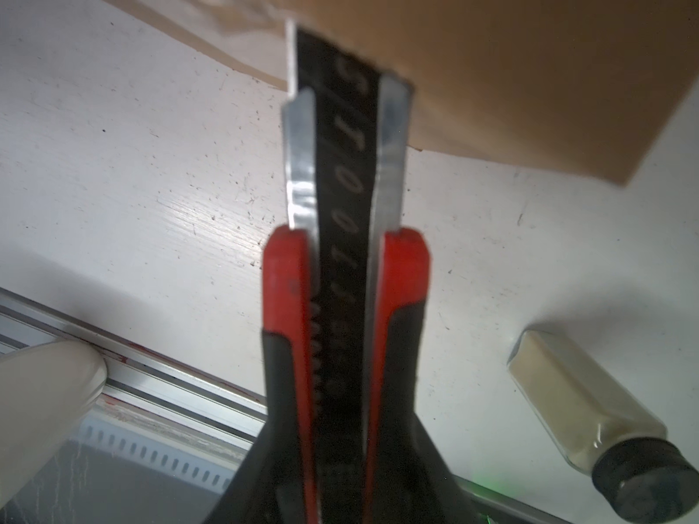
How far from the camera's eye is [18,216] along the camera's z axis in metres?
0.218

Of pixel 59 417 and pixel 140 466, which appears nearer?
pixel 59 417

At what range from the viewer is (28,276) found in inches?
9.23

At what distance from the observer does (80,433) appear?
290mm

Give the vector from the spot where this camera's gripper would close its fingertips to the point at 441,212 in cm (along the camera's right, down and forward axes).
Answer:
(6.8, -8.3, 11.6)

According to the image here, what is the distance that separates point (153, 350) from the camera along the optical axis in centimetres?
25.7

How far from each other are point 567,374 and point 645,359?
11.5 centimetres

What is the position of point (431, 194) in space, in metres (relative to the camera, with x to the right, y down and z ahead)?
(0.057, -0.044, 0.207)

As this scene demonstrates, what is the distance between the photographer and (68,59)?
0.182 metres

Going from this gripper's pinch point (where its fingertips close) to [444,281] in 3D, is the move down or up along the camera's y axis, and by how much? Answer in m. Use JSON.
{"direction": "up", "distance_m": 0.035}

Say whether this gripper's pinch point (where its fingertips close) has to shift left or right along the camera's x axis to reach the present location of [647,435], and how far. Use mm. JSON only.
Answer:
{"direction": "right", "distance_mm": 159}

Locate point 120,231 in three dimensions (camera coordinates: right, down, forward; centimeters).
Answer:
(-17.5, -2.2, 22.0)

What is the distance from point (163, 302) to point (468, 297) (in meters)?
0.247

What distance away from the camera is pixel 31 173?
20.6 cm

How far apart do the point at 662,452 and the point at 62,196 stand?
1.299 ft

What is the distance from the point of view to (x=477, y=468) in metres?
0.297

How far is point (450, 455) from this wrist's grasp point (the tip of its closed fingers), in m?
0.255

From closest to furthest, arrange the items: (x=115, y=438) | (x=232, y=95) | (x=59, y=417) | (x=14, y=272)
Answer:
(x=232, y=95) < (x=59, y=417) < (x=14, y=272) < (x=115, y=438)

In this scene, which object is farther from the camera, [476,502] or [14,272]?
[476,502]

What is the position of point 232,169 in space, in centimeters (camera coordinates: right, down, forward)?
(-8.2, -6.1, 20.3)

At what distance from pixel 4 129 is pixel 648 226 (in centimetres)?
45.4

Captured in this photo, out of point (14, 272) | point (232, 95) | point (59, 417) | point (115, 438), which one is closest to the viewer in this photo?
point (232, 95)

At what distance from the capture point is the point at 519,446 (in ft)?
0.936

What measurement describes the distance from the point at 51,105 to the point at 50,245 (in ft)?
0.325

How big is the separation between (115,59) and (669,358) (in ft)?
1.511

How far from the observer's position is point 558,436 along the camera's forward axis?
188mm

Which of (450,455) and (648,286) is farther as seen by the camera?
(450,455)
